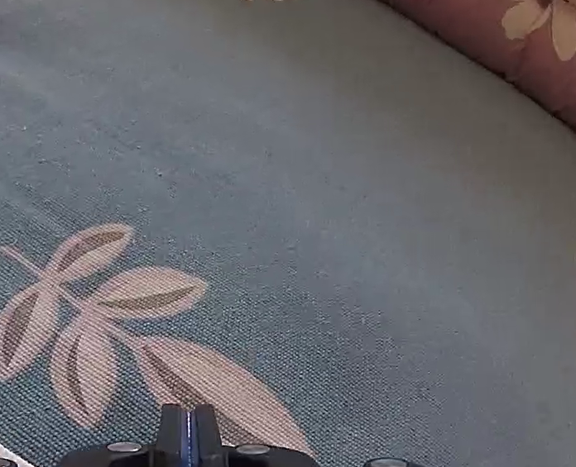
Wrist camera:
1. Estimate the true distance between point [266, 135] and point [109, 440].
Estimated: 19 centimeters.
2. For this image, determine the depth of point [103, 392].
Approximately 17 centimeters.
3. quick q: point [413, 203] under 20 centimeters from the cam? Return a boolean.
False
4. I'm trying to tell which is farther from the camera, point [463, 216] or point [109, 440].
My answer is point [463, 216].
